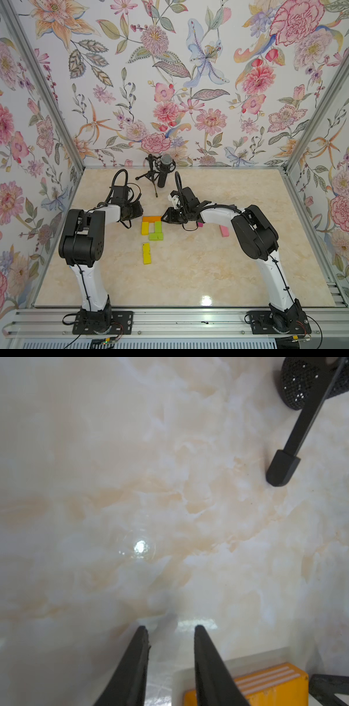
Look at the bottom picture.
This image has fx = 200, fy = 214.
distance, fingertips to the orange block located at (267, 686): 6.9 cm.
